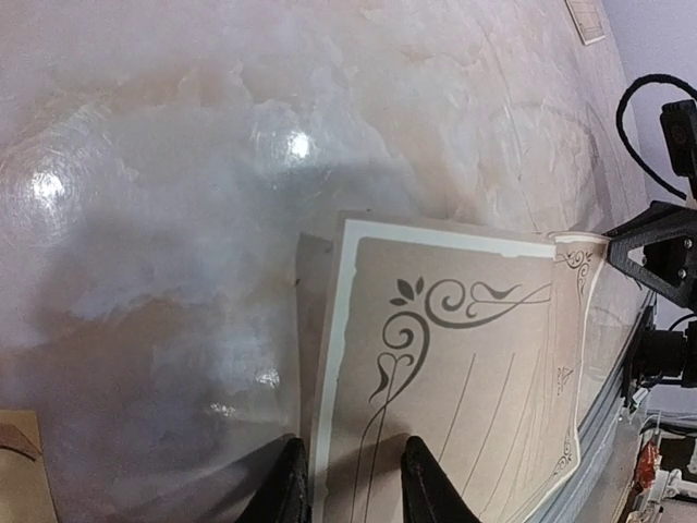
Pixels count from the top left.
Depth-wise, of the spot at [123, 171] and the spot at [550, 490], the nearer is the spot at [123, 171].
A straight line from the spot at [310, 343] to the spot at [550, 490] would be 9in long.
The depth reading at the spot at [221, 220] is 3in.
